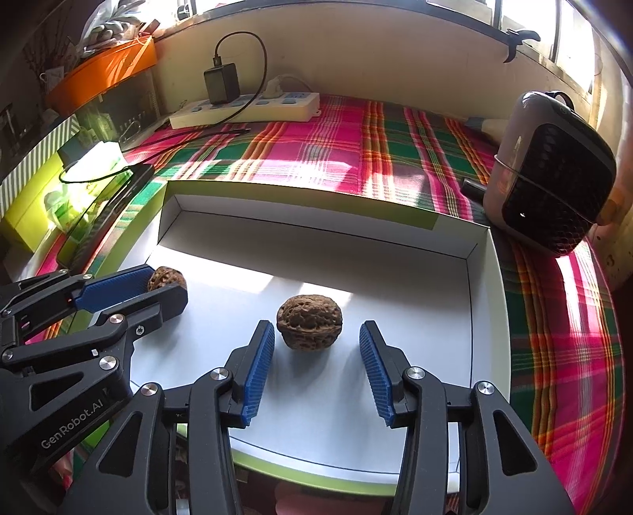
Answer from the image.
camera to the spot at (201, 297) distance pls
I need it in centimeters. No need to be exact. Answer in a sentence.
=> The spot at (201, 297) appears at a camera distance of 14 cm.
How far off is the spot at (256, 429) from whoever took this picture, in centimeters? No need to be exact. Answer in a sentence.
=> Along the camera's viewing axis, the spot at (256, 429) is 10 cm out.
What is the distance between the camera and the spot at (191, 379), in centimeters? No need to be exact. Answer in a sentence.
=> Relative to the camera, the spot at (191, 379) sits at a depth of 11 cm.
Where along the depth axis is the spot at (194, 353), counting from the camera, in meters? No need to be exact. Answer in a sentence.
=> The spot at (194, 353) lies at roughly 0.12 m from the camera.
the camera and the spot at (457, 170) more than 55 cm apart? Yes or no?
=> no
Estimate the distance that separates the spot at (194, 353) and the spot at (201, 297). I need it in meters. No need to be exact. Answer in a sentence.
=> The actual distance between the spot at (194, 353) and the spot at (201, 297) is close to 0.04 m.
